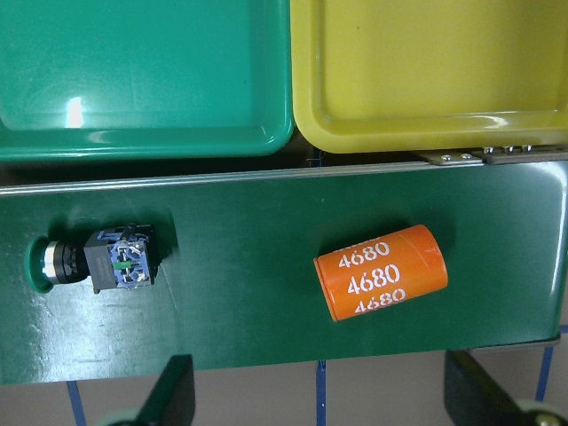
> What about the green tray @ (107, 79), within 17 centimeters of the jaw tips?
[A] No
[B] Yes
A
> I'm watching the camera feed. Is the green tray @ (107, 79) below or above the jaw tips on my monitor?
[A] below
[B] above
B
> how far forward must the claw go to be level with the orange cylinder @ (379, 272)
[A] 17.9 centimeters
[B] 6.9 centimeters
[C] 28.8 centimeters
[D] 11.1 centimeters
D
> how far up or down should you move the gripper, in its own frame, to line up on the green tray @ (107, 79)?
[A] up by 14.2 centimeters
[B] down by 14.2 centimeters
A
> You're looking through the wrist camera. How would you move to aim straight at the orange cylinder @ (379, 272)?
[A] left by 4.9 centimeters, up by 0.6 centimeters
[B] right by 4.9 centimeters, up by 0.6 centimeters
B
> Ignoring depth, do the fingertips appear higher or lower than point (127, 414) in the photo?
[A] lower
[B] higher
B
